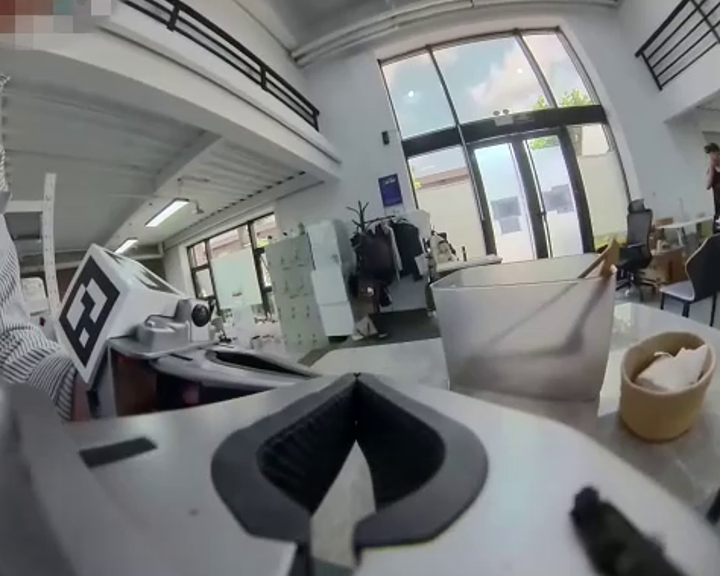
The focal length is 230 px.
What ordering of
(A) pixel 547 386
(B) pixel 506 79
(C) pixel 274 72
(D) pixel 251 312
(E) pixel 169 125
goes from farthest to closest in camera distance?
1. (D) pixel 251 312
2. (B) pixel 506 79
3. (C) pixel 274 72
4. (E) pixel 169 125
5. (A) pixel 547 386

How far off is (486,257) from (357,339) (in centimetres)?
198.3

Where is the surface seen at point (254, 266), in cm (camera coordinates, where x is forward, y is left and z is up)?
(471.5, 230.8, 43.5)

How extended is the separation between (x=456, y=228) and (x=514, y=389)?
11.022 ft

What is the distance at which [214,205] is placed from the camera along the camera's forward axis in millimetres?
3992

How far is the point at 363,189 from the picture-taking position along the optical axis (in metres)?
3.431

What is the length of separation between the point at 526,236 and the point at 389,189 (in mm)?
2273

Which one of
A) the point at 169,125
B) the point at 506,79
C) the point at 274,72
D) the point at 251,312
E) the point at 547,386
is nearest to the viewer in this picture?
the point at 547,386

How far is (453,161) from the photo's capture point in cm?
314.7

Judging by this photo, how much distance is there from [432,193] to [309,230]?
6.690 ft

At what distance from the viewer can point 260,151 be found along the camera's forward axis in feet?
6.817

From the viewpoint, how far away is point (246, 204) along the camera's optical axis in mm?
4089

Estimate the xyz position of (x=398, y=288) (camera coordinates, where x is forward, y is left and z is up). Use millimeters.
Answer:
(3493, -596, -5)

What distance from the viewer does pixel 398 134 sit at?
122.94 inches

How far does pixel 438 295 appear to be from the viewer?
504 mm

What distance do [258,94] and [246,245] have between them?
3.583 meters

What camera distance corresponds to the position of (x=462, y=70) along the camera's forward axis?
2.706m

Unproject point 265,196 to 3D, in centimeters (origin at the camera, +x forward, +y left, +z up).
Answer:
(392.8, 181.1, 170.5)

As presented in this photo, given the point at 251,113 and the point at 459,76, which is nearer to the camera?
the point at 251,113

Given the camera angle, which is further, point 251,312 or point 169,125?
point 251,312

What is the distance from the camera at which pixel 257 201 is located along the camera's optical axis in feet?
13.110

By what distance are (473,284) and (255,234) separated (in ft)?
15.941

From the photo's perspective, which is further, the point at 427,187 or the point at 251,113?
the point at 427,187
